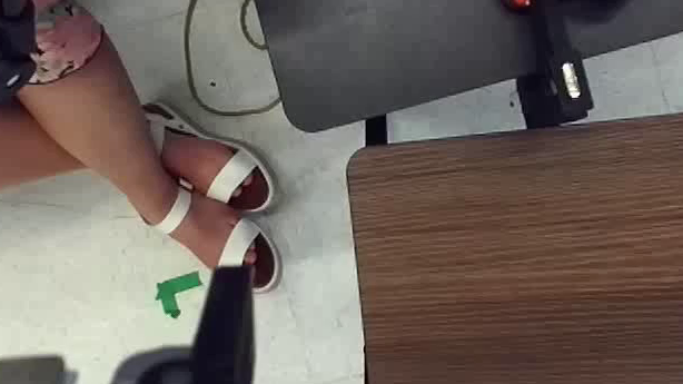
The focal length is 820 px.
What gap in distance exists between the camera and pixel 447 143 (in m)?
0.530

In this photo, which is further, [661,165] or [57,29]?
[57,29]

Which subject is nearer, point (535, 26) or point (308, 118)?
point (535, 26)

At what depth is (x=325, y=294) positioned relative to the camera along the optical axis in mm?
1323

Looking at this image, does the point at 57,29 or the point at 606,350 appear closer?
the point at 606,350

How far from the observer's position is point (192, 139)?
1248 mm

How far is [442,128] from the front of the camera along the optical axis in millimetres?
1183

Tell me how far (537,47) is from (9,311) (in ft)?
3.775

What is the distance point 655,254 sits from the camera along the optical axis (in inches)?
20.41

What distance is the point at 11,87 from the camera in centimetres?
45.1

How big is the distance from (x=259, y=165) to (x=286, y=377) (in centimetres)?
35.4

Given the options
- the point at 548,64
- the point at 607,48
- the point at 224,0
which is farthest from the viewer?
the point at 224,0

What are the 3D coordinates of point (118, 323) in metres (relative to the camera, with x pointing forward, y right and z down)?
(1.333, -0.365, 0.215)

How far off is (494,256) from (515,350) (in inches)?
2.50

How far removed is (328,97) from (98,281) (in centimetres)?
92.7

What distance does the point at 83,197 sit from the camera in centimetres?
132.4

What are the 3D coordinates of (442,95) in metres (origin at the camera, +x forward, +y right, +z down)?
(0.508, 0.063, -0.060)

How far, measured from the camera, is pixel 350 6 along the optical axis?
0.510 metres

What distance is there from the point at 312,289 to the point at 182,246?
0.718 ft

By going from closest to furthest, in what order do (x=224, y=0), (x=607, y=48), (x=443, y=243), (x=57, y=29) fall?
(x=607, y=48)
(x=443, y=243)
(x=57, y=29)
(x=224, y=0)

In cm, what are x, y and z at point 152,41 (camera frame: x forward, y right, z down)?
(130.1, -29.9, -23.9)

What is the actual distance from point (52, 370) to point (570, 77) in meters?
0.371

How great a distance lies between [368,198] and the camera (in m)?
0.538
